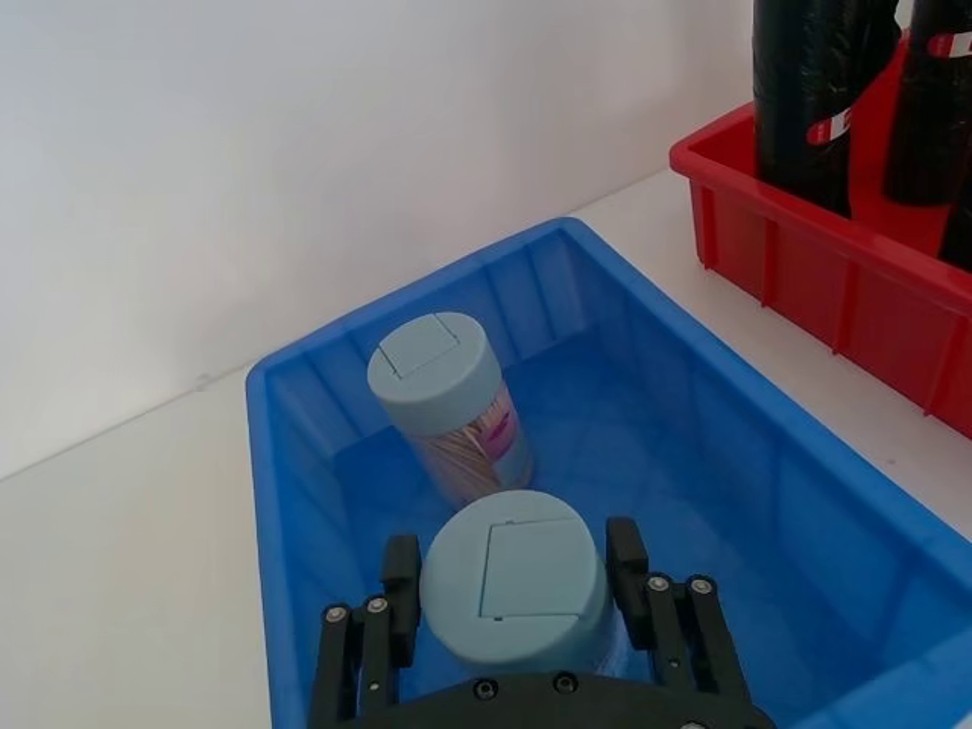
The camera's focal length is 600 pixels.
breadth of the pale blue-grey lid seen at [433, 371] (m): 0.04
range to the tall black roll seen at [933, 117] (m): 0.29
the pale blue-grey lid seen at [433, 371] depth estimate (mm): 196
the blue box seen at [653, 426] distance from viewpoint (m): 0.27
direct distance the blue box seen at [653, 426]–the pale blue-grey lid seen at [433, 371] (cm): 12
